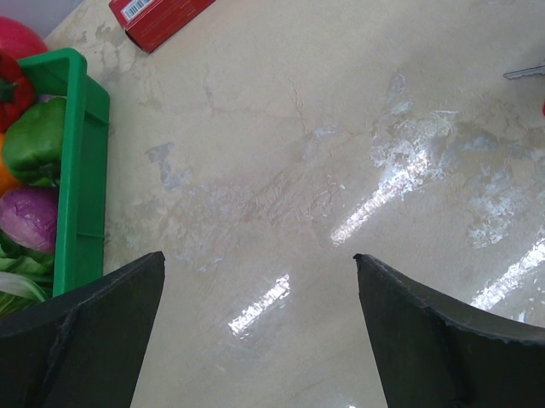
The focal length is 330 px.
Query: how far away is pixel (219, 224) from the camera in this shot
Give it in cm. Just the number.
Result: 32
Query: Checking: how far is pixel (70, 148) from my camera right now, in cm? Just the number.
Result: 30
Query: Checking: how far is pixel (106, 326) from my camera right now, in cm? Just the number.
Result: 10
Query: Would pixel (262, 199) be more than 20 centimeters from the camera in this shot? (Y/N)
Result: Y.
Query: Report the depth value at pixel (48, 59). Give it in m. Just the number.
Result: 0.33
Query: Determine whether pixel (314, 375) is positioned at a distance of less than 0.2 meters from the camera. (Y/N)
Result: N.
